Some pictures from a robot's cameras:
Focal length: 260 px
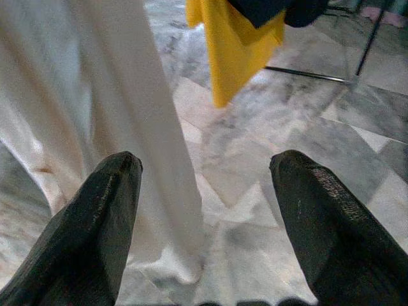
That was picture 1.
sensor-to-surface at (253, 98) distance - 1101 mm.
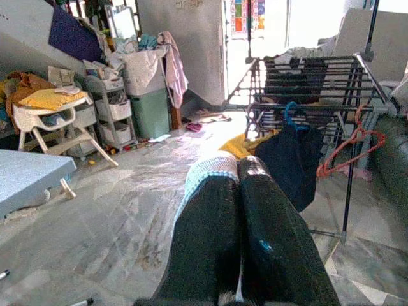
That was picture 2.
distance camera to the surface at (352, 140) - 794 mm.
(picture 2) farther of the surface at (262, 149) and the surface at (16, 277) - The surface at (16, 277).
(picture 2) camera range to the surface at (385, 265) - 1176 mm.
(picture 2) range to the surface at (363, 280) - 1122 mm.
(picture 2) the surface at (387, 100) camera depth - 820 mm.
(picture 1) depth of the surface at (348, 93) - 1085 mm.
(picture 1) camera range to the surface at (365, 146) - 910 mm.
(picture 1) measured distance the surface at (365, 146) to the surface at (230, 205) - 535 mm.
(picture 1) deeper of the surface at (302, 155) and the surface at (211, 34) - The surface at (211, 34).
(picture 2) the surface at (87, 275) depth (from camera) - 1251 mm.
